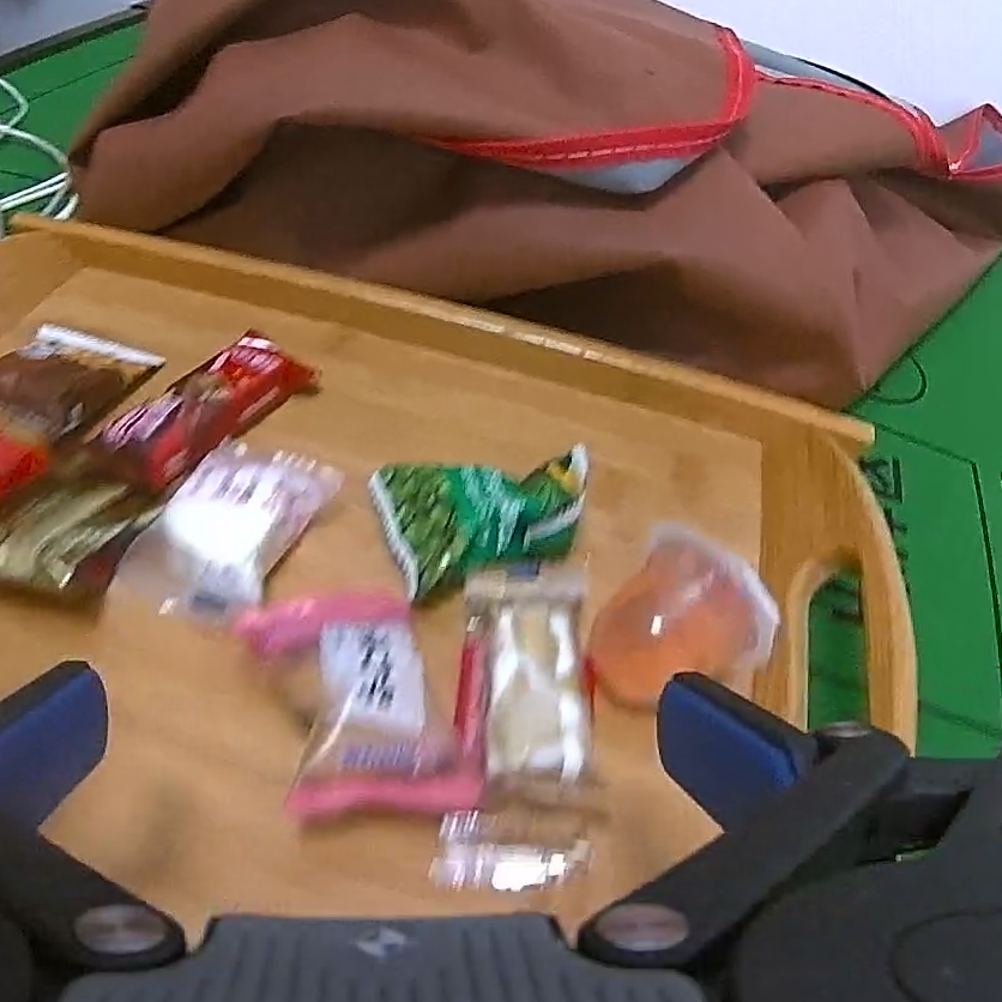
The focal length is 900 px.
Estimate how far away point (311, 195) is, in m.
0.350
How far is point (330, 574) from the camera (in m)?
0.261
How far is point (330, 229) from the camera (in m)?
0.358
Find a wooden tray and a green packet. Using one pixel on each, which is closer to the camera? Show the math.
Wooden tray: pixel (179, 815), depth ≈ 19.9 cm
Green packet: pixel (452, 523), depth ≈ 25.1 cm
Depths: 19.9 < 25.1
Closer to the camera: wooden tray
